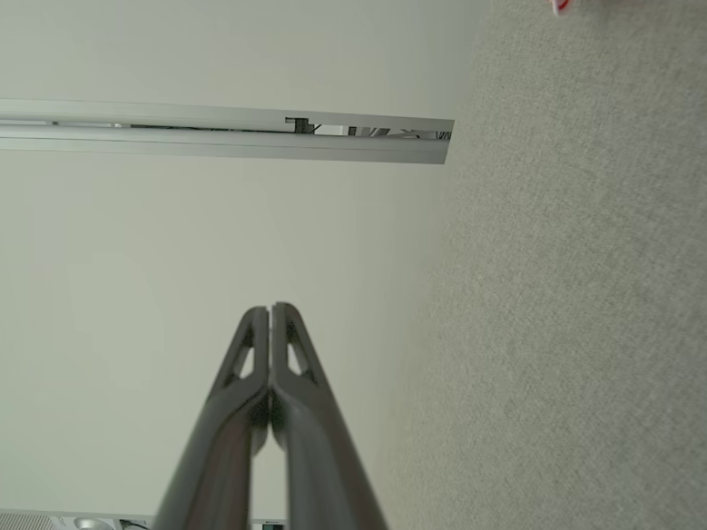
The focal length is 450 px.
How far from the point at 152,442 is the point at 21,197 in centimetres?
60.8

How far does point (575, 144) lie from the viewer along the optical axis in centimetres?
23.5

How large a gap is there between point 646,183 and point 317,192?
567mm

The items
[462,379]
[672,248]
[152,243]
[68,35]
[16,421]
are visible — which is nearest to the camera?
[672,248]

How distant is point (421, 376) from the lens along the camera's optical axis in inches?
16.89

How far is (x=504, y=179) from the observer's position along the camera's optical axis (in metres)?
0.300

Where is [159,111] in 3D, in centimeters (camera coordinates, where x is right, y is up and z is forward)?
(-28.9, 23.1, 63.1)

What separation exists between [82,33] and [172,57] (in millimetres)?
127

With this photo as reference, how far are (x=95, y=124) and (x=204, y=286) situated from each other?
0.320 m

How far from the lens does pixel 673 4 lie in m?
0.185

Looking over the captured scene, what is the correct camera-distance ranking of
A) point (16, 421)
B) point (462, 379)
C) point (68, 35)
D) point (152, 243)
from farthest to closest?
point (16, 421) > point (152, 243) > point (68, 35) > point (462, 379)

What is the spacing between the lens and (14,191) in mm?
632

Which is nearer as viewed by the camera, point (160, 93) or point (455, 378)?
point (455, 378)

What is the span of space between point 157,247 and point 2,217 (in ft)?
0.853

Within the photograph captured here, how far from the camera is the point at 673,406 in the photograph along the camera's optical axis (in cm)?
17.6

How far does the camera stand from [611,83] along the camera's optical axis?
0.705ft

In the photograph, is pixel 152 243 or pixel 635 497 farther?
pixel 152 243

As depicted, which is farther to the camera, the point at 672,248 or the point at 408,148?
the point at 408,148

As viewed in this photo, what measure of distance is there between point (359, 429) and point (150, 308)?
1.706 feet

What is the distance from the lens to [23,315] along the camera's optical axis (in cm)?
73.9

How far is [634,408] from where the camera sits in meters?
0.191

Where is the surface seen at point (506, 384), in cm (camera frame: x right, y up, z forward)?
(8.6, -6.9, 27.7)

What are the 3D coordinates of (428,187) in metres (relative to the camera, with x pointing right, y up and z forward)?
(0.113, 0.122, 0.744)
